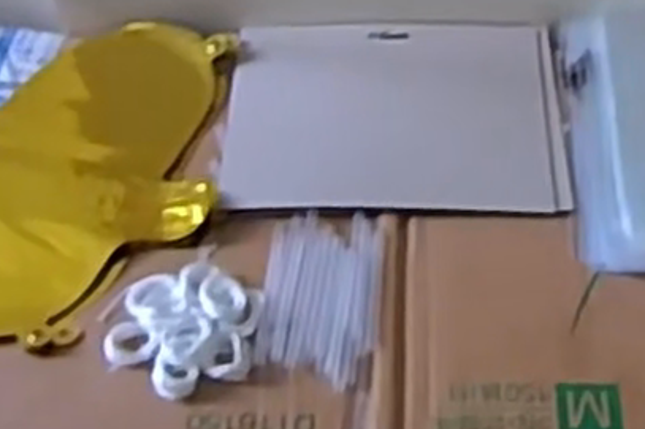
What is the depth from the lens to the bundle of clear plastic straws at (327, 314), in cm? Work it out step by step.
Edge pixels: (336, 223), (336, 390)
Physical size parallel to the image plane ~ 9.1 cm
Apparent size = 390 - 223 = 167 px
Focal length ~ 1150 px
Depth = focal length * physical size / apparent size = 1150 * 9.1 / 167 = 62.7 cm
